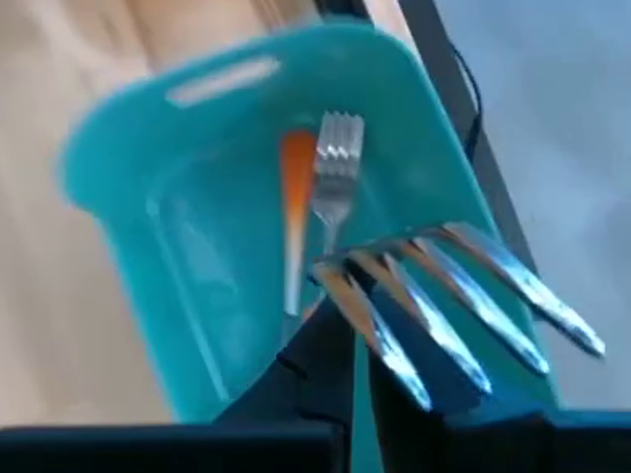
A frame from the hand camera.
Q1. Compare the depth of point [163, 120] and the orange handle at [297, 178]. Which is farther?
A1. The orange handle at [297, 178]

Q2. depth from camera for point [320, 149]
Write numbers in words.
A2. Twenty-six centimetres

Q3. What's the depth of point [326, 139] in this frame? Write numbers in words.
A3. Twenty-six centimetres

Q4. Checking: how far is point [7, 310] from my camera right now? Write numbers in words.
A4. Twenty-six centimetres

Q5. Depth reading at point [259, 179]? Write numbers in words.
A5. Twenty-seven centimetres

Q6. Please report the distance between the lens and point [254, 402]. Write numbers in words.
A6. Six centimetres

